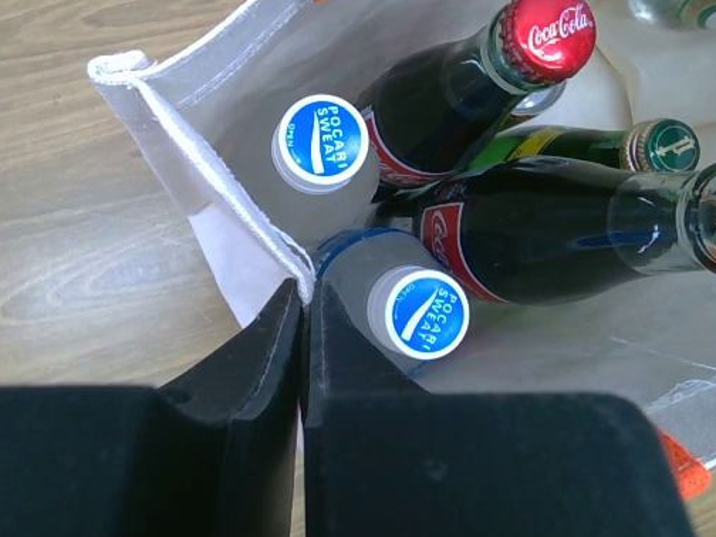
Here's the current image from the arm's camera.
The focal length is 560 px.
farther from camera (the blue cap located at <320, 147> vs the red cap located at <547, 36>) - the blue cap
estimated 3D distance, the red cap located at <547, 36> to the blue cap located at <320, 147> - 7.3 centimetres
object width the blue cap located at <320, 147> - 3.1 centimetres
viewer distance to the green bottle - 22.5 centimetres
